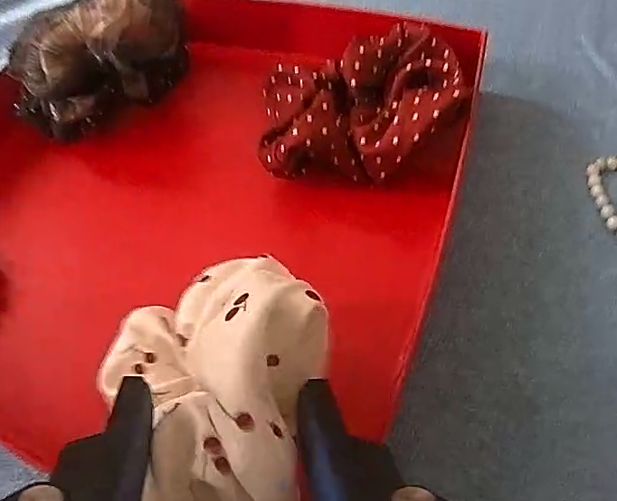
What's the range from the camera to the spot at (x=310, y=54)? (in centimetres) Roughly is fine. 28 centimetres
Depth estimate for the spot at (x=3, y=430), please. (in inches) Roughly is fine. 7 inches
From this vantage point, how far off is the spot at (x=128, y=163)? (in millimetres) 243 millimetres
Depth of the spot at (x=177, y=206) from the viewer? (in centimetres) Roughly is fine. 23 centimetres
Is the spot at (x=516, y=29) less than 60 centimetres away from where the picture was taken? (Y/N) Y
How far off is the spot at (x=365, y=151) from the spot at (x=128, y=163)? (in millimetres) 111 millimetres
